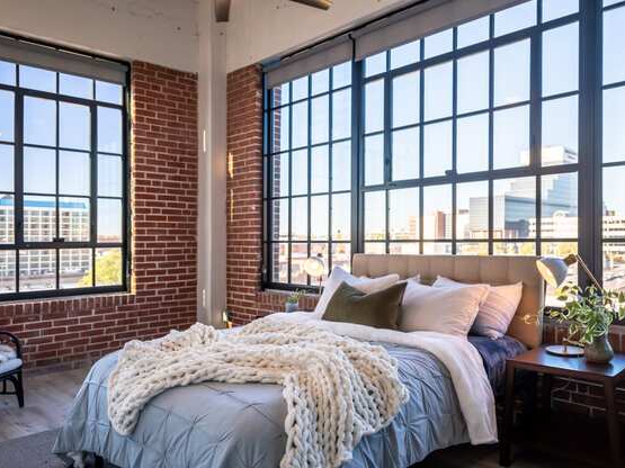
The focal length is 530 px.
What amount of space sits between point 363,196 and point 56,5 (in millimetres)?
3418

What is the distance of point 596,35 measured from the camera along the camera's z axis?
3.33 metres

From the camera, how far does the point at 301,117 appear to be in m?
5.43

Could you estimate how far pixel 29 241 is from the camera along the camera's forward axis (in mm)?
4989

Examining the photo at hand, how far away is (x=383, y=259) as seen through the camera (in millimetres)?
4282

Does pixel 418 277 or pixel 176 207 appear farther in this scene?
pixel 176 207

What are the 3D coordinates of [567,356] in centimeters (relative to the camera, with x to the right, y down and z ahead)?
(145, 70, 299)

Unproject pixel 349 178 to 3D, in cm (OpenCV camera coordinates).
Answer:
(35, -52, 490)

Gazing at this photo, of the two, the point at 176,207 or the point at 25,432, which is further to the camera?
the point at 176,207

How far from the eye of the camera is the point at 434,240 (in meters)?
4.23

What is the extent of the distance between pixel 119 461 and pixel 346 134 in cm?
341

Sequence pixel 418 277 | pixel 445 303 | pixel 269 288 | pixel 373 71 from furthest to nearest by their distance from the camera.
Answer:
pixel 269 288, pixel 373 71, pixel 418 277, pixel 445 303

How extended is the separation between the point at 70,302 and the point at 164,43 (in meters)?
2.86

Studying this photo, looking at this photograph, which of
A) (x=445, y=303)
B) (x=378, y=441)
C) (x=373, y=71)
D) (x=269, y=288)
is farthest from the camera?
(x=269, y=288)

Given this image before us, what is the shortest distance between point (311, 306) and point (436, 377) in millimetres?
2254

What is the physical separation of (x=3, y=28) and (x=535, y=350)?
5.09 m

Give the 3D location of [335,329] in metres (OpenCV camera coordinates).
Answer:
(0.14, 0.60, 3.31)

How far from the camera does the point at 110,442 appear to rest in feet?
8.25

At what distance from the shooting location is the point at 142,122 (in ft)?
18.3

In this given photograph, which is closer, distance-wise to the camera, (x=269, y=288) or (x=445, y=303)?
(x=445, y=303)

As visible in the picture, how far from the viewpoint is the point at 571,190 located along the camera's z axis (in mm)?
3448

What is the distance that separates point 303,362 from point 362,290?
1.50 metres

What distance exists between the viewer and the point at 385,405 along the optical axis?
2.33 metres
